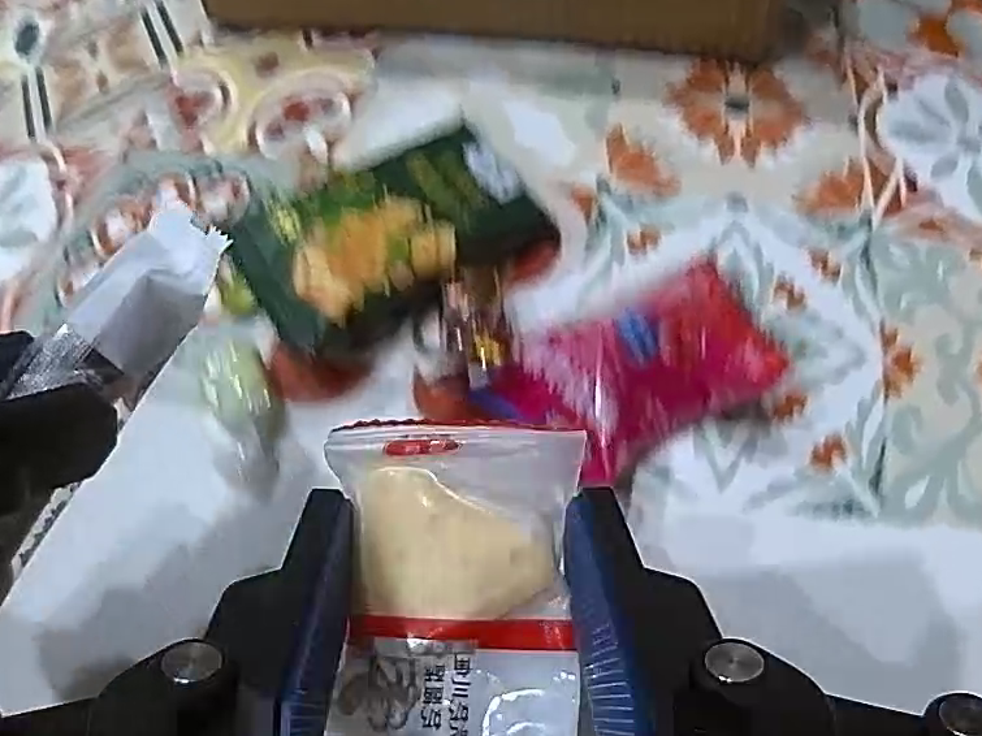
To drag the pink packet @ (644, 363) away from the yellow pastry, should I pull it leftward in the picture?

no

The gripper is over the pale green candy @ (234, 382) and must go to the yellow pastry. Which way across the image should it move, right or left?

right

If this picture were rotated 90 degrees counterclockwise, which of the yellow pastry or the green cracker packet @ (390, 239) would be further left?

the green cracker packet

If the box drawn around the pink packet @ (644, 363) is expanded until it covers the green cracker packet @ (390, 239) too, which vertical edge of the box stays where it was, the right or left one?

right

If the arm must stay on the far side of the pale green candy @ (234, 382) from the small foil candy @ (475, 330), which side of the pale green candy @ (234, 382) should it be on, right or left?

left

